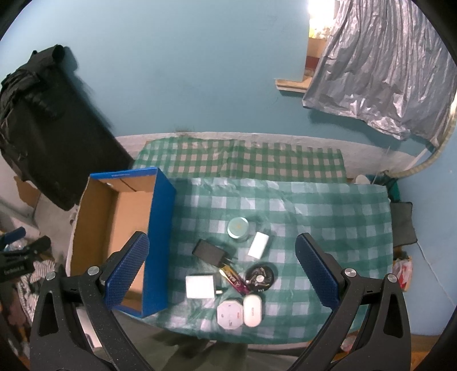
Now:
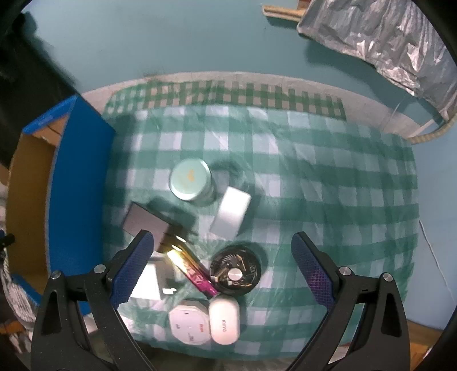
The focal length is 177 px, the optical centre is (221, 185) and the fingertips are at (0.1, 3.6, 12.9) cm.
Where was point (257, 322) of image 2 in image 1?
[272, 313]
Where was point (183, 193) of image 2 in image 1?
[235, 235]
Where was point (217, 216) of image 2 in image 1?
[249, 248]
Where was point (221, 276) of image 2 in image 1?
[252, 280]
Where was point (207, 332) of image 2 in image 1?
[241, 318]
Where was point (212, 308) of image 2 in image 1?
[245, 300]
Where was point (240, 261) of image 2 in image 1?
[263, 271]
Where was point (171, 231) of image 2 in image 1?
[224, 256]
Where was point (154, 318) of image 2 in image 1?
[204, 314]
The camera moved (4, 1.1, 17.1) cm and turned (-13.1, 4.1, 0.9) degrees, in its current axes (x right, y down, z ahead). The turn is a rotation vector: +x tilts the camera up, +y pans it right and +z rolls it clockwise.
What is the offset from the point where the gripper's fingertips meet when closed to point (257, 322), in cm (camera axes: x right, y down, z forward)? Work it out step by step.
In image 1: (272, 313)
Lens distortion: too large to triangulate
Depth: about 18.3 cm
Right of the camera: about 4.9 cm
Down from the camera: about 18.7 cm
From the fingertips = (right, down, depth) - fingertips = (4.9, 18.7, 18.3) - (0.1, 3.6, 12.9) = (4.8, 15.1, 5.4) cm
Is that point where the fingertips would close? no
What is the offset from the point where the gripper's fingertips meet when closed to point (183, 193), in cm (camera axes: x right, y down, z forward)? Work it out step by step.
In image 1: (235, 235)
Lens distortion: small
With the camera's turn undone = (235, 235) rotated by (13.1, -4.1, -0.9) degrees = (222, 193)
Shift in x = 222 - 183 = 39 px
Pixels from centre = 222 - 221 = 1 px
Depth = (focal length * move right - pixels from centre * move ahead) / shift = (177 * 4 - 1 * 17.1) / 39 = (708 - 17.1) / 39 = 690.9 / 39 = 17.7 cm
Right of the camera = (x - centre x) * depth / focal length = (183 - 221) * 17.7 / 177 = -3.8 cm
Down from the camera = (y - centre y) * depth / focal length = (193 - 185) * 17.7 / 177 = 0.8 cm
From the fingertips = (right, down, depth) - fingertips = (-3.8, 0.8, 17.7) - (0.1, 3.6, 12.9) = (-3.9, -2.8, 4.8) cm
Is that point where the fingertips would close? no
